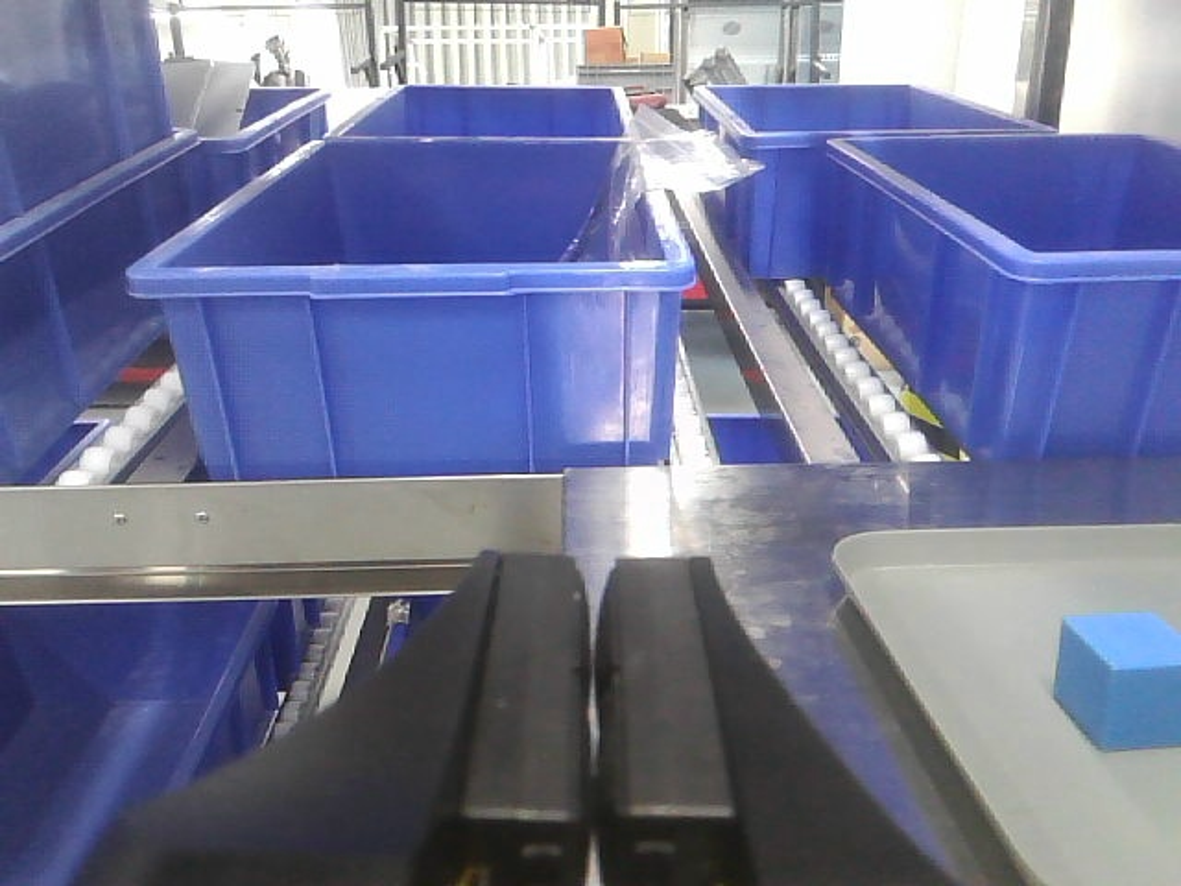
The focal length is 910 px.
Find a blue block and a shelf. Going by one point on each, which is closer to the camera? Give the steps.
Blue block: pixel (1121, 678), depth: about 31.4 cm
Shelf: pixel (279, 526), depth: about 62.8 cm
Compare the depths: 31.4 < 62.8
Answer: blue block
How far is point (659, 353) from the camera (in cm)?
59.8
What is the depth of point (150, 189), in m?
0.847
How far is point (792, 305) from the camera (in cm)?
99.6
